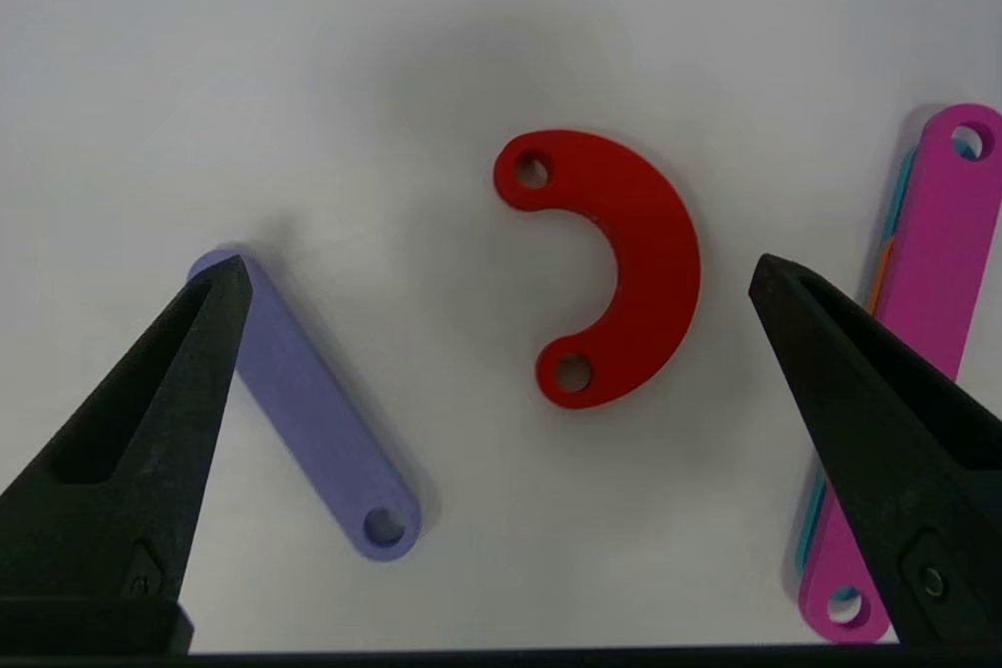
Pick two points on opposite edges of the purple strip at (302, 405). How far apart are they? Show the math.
Real size ≈ 1.9 cm
Edges: (273, 425), (337, 382)
Apparent size = √((337 - 273)² + (425 - 382)²) = 77 px
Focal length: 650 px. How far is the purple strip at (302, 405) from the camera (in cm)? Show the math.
Distance from the camera = focal length · real size / apparent size = 650 · 1.9 / 77 = 16.0 cm
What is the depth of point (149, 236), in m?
0.167
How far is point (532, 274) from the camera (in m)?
0.163
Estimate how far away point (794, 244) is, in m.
0.161
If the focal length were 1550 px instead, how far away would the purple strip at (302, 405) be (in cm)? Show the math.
Distance from the camera = focal length · real size / apparent size = 1550 · 1.9 / 77 = 38.2 cm
